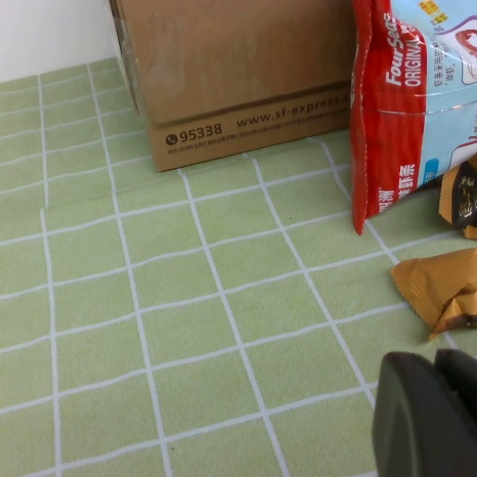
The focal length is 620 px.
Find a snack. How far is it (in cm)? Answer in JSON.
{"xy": [432, 99], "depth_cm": 31.0}
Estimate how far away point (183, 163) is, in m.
0.438
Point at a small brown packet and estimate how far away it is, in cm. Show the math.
Position in the image: (459, 289)
Edge pixels: (448, 253), (461, 326)
Size in the image = √((461 − 448)² + (326 − 253)²) = 74 px
Actual size ≈ 3.6 cm
Depth = focal length × actual size ÷ size in the image = 620 × 3.6 ÷ 74 = 30.2 cm
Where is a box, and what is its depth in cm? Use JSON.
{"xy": [233, 69], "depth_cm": 39.4}
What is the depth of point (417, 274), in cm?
31.2
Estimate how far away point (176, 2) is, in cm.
35.9
